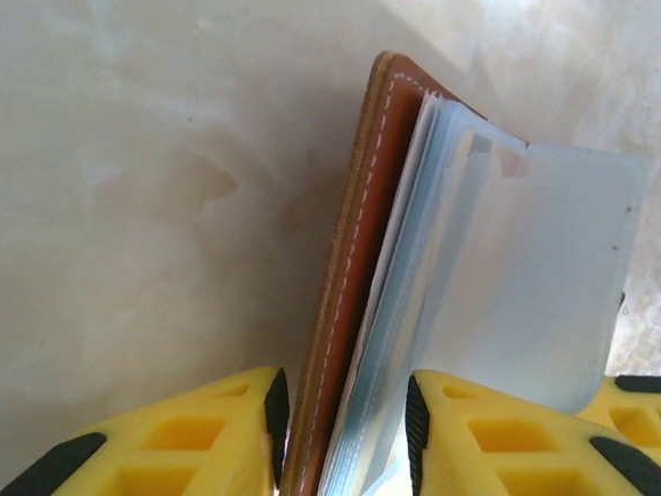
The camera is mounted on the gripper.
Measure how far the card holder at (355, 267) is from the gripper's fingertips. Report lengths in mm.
~29 millimeters.
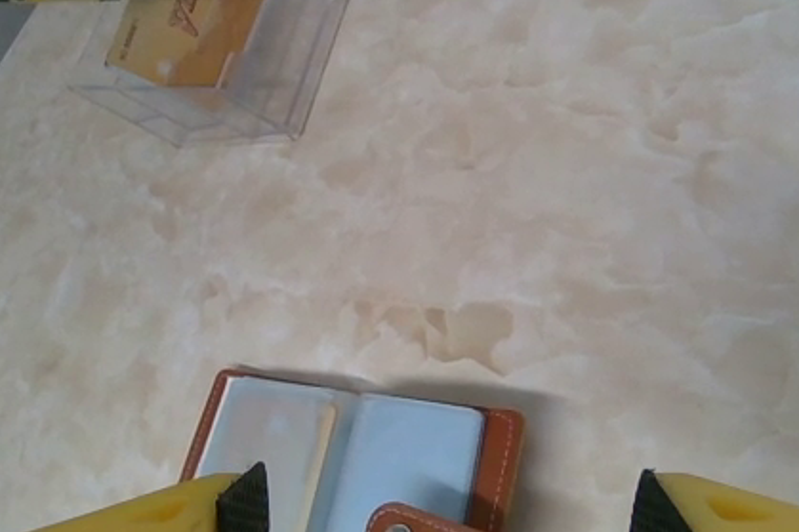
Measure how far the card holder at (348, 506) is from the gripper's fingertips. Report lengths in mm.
~188 millimeters.
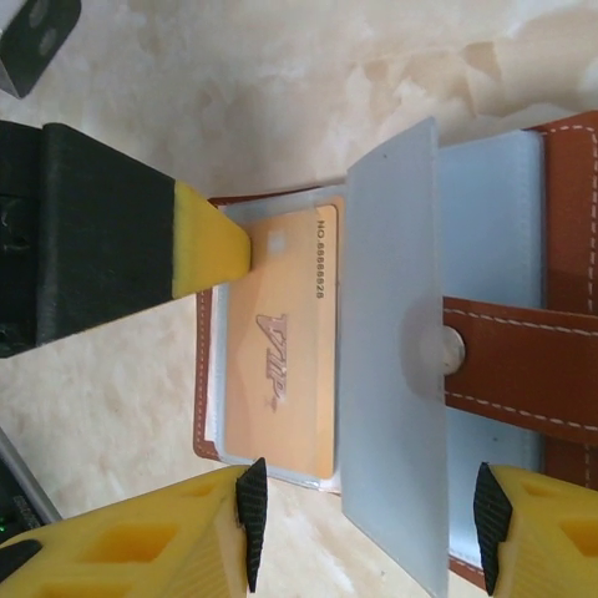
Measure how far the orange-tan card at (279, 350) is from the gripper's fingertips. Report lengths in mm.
~82 millimeters.
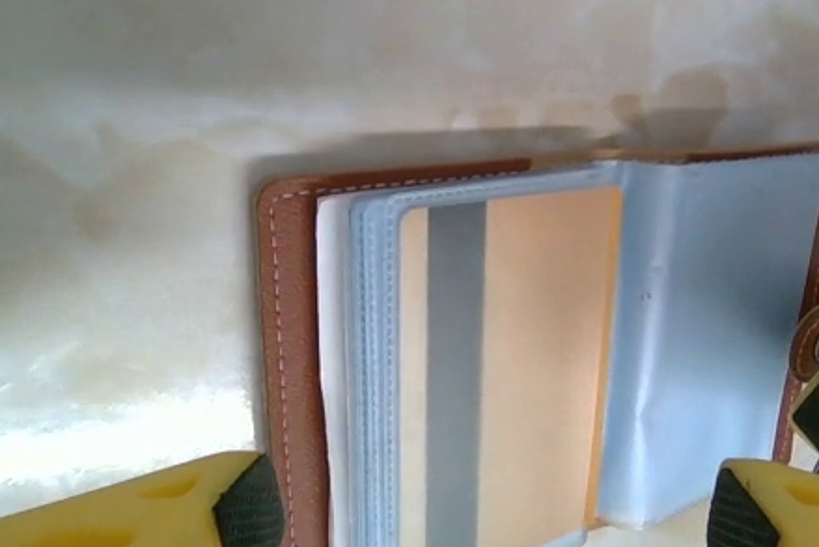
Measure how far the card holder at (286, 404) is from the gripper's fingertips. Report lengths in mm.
~58 millimeters.
